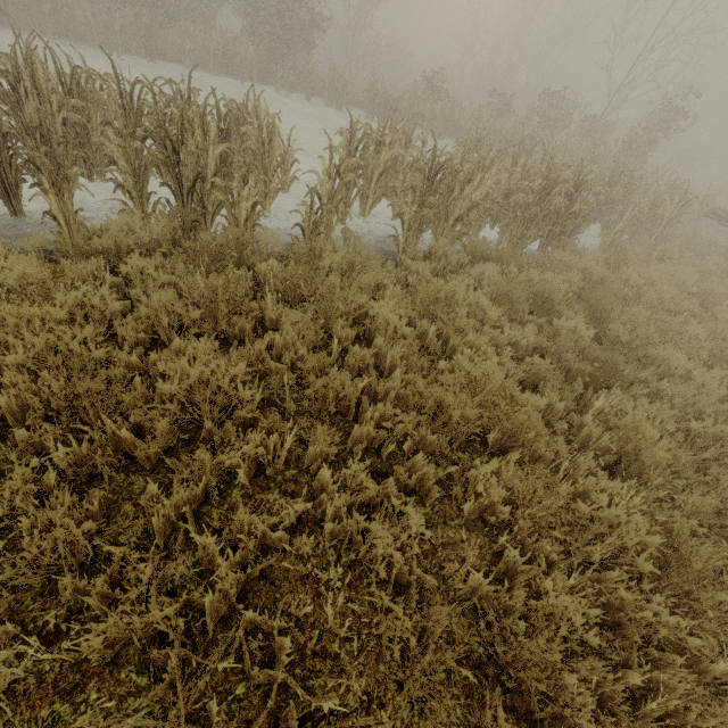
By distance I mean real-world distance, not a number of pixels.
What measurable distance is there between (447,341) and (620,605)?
322cm

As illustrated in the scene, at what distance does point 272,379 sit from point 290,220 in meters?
4.74

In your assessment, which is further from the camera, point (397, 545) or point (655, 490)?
point (655, 490)

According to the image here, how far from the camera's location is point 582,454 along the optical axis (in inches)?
154

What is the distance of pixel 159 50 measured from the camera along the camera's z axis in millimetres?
18062

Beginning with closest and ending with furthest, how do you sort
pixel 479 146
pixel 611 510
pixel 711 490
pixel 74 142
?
1. pixel 611 510
2. pixel 711 490
3. pixel 74 142
4. pixel 479 146

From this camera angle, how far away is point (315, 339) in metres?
4.39

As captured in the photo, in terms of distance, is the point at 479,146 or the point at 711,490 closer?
the point at 711,490

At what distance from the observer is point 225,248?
4703 mm

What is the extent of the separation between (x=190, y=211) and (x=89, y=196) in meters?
2.57

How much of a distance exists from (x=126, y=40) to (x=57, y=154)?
18.3 meters

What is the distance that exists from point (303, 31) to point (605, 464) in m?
25.8

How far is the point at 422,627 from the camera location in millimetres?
2357

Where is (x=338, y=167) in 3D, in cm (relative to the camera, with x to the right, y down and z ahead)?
(-40, -308, 571)

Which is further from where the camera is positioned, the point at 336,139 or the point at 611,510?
the point at 336,139

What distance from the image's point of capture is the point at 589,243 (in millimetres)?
10859

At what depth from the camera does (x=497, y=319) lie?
5.40 meters

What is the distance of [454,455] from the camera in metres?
3.68

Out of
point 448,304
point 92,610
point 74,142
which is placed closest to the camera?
point 92,610

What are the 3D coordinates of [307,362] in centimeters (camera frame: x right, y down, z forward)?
(-58, -2, 375)

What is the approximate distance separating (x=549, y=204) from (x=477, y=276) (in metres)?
2.81

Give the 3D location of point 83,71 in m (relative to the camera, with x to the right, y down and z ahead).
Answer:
(-4.41, -4.61, 5.73)
